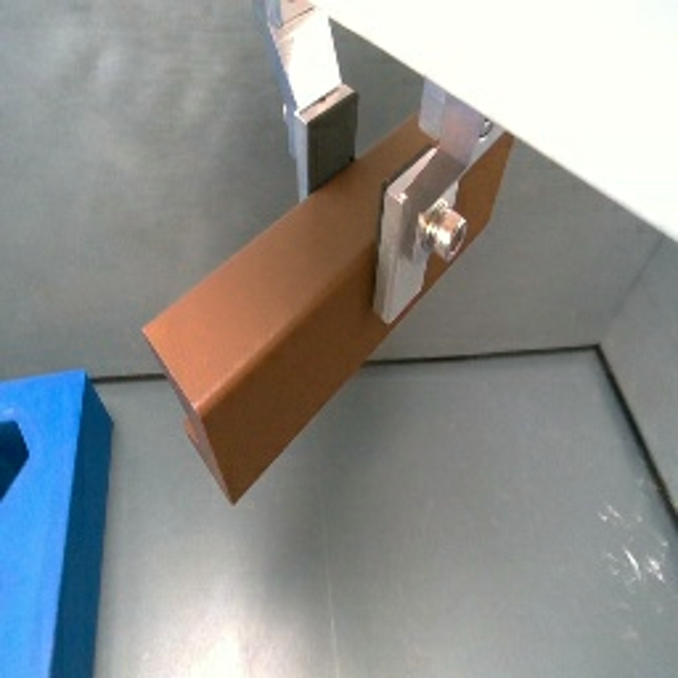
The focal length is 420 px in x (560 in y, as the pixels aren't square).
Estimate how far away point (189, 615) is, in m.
0.245
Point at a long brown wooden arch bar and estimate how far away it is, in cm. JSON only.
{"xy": [252, 350], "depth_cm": 11.4}
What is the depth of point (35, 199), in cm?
28.3
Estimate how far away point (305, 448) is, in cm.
30.0
